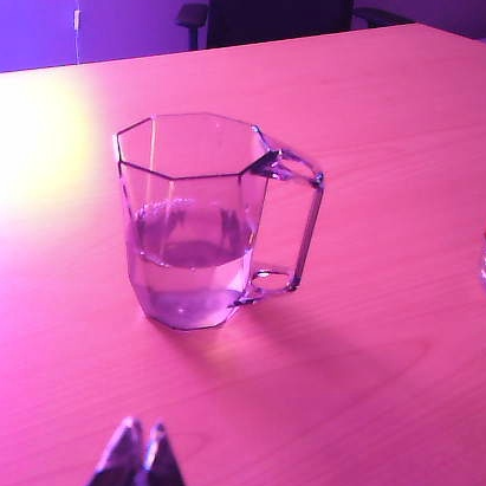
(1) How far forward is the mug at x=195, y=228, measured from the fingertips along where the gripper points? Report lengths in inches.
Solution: 6.6
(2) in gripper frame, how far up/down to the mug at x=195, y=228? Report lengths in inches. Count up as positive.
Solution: -1.9
